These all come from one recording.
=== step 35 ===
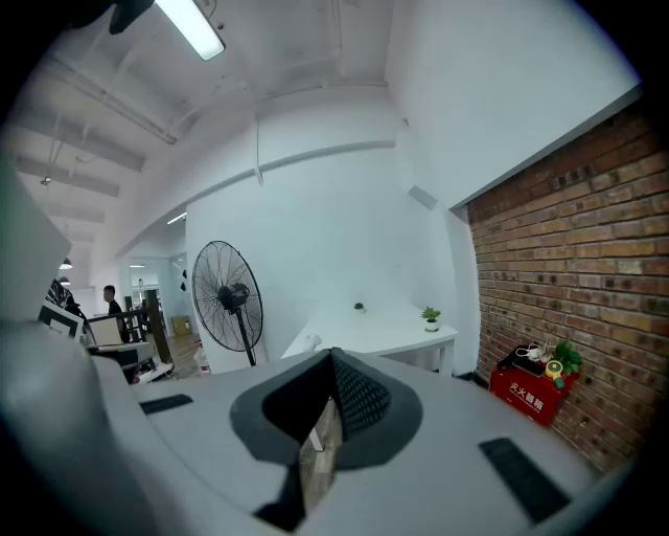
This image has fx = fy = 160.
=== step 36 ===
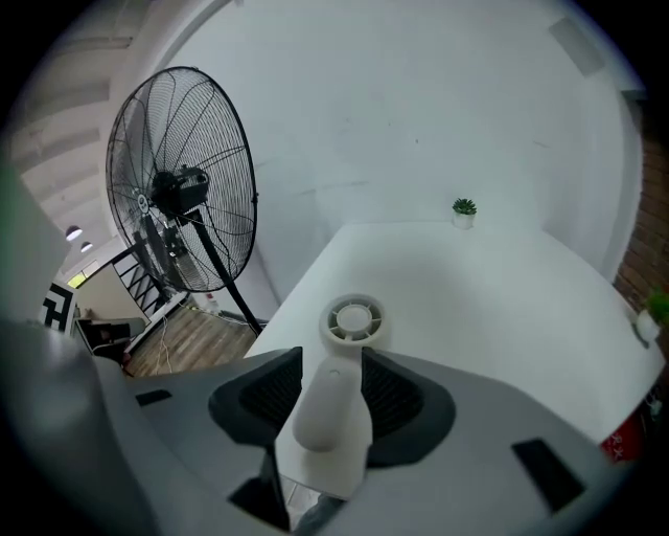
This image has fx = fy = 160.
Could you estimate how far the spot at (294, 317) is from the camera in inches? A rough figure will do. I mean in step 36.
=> 8 in
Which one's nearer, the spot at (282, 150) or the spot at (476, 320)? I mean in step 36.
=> the spot at (476, 320)
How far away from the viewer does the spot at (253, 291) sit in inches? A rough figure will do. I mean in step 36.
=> 37 in
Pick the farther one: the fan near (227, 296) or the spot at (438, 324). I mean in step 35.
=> the fan near (227, 296)
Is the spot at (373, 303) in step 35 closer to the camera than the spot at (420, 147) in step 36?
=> no
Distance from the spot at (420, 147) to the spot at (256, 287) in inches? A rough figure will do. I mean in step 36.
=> 40 in
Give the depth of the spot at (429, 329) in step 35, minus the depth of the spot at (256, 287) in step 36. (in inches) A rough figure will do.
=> -11 in
